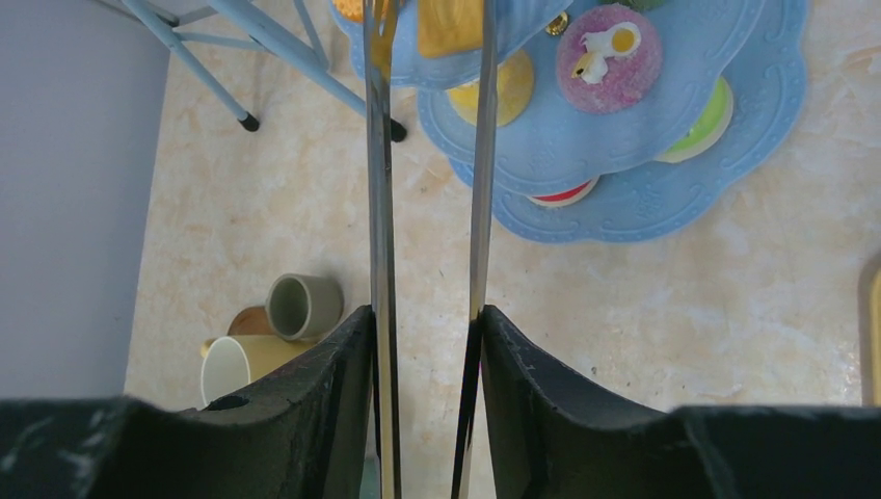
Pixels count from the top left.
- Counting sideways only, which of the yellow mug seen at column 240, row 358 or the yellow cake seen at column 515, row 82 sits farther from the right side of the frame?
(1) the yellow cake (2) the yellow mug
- (2)
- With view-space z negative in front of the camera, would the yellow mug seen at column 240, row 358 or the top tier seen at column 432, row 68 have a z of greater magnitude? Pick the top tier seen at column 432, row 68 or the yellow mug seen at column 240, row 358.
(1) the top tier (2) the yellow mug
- (2)
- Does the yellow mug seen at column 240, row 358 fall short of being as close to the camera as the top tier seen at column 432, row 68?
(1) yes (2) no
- (1)
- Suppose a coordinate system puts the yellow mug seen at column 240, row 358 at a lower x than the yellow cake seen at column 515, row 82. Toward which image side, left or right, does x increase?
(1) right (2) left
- (1)
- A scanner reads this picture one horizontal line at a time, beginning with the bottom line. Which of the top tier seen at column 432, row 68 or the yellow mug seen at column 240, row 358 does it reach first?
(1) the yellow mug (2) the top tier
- (1)
